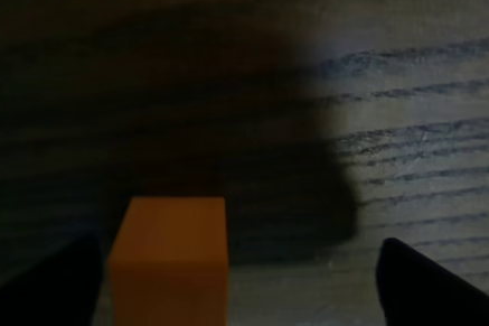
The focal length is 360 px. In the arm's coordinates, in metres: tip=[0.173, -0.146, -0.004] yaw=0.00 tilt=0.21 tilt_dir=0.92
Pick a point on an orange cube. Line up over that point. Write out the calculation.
Orange cube: pixel (169, 259)
Spot straight below the gripper: (232, 241)
Offset right in the image ~ -0.014 m
Offset up in the image ~ 0.014 m (as if seen from straight overhead; perspective puts the point's pixel below the landing spot)
Image right, in the arm's axes = (cos(yaw), sin(yaw)) = (cos(0.00), sin(0.00)) = (1.000, 0.000)
Image up, in the arm's axes = (-sin(yaw), cos(yaw)) = (0.000, 1.000)
Move = offset right * image right + offset up * image up = -0.014 * (1.000, 0.000) + 0.014 * (0.000, 1.000) = (-0.014, 0.014) m
Goal = tip + move = (0.173, -0.146) + (-0.014, 0.014) = (0.159, -0.132) m
Distance to move = sqrt((-0.014)**2 + 0.014**2) = 0.01980 m
Lined up before the move (within 0.02 m)? 0.01980 < 0.02, so yes
